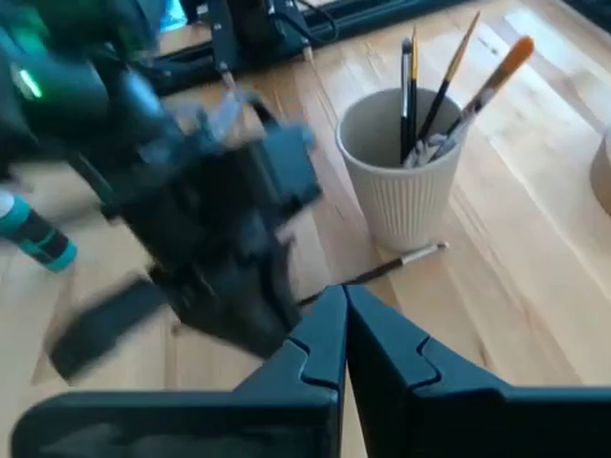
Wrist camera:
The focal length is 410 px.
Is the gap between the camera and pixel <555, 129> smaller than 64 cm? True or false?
True.
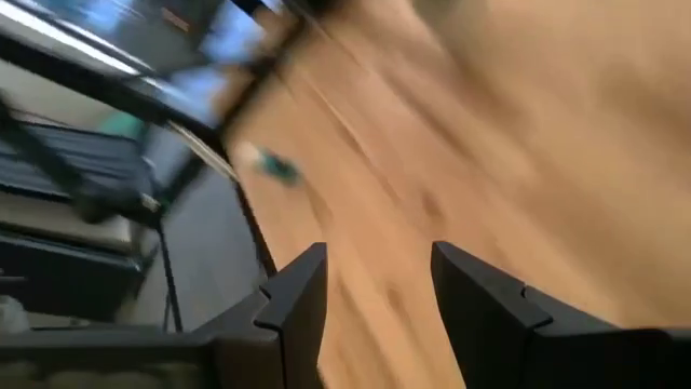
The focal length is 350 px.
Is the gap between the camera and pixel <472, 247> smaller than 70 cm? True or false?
True.
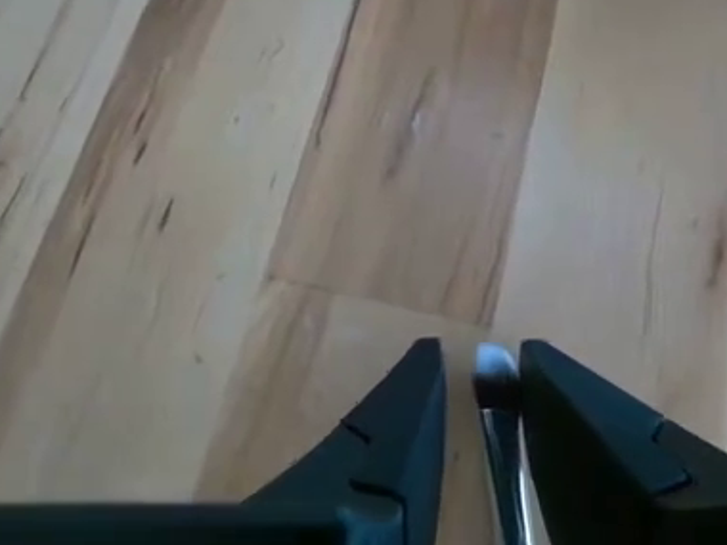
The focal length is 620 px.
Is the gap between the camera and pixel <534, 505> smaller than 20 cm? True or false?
True.
